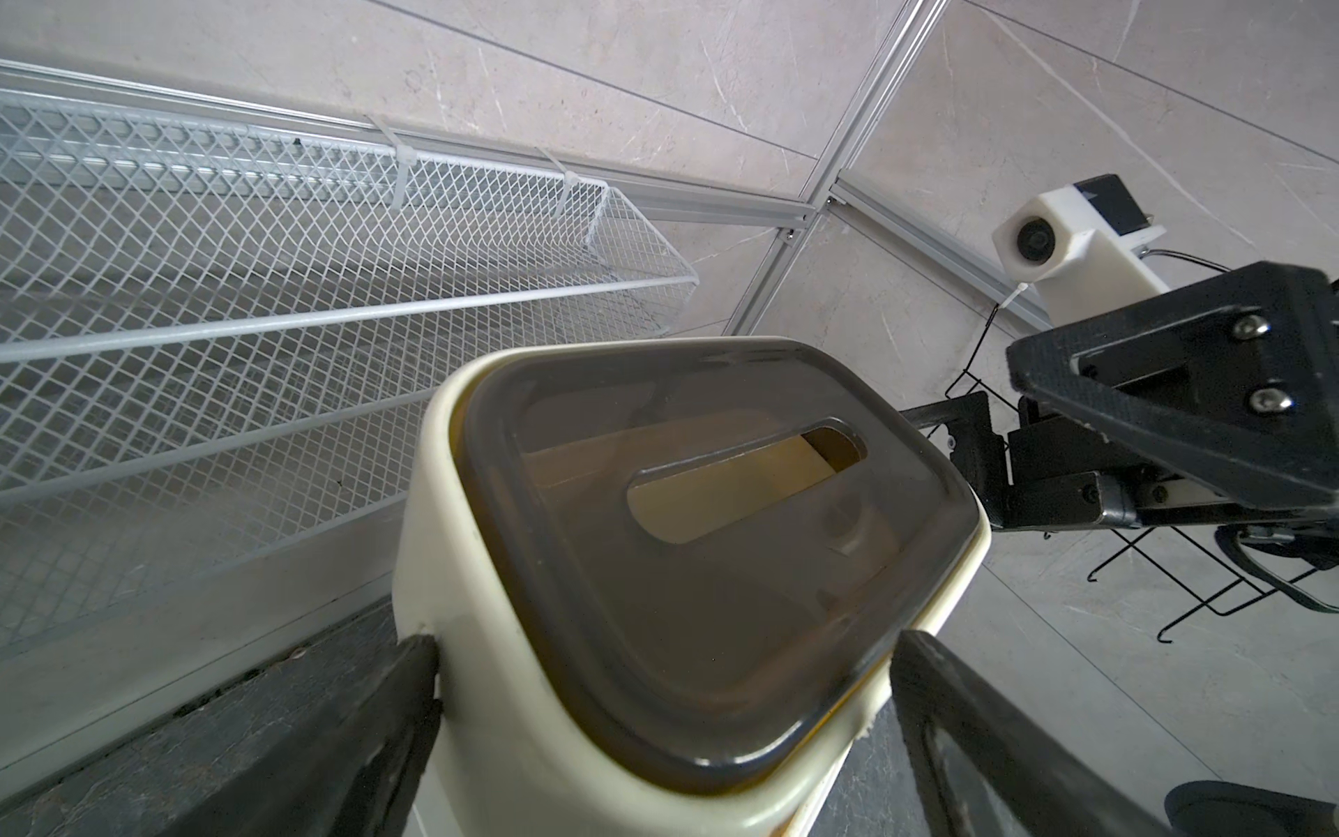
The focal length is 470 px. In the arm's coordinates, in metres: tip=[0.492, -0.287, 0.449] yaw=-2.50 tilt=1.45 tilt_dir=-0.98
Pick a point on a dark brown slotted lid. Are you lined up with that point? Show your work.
Dark brown slotted lid: pixel (858, 495)
Going straight down, the gripper lands at: (669, 665)
Error right in the picture ≈ 0.060 m
Error up in the picture ≈ 0.057 m
Picture right, in the arm's axes = (cos(yaw), sin(yaw)) = (cos(-2.50), sin(-2.50)) = (-0.801, -0.598)
Picture up, in the arm's axes = (-sin(yaw), cos(yaw)) = (0.598, -0.801)
Move = error right · picture right + error up · picture up = 0.060 · (-0.801, -0.598) + 0.057 · (0.598, -0.801) = (-0.014, -0.082) m
New position = tip + move = (0.492, -0.287) + (-0.014, -0.082) = (0.478, -0.369) m
Length of the move = √((-0.014)² + (-0.082)²) = 0.083 m
Lined up (within 0.02 m)? 0.083 ≥ 0.02, so no
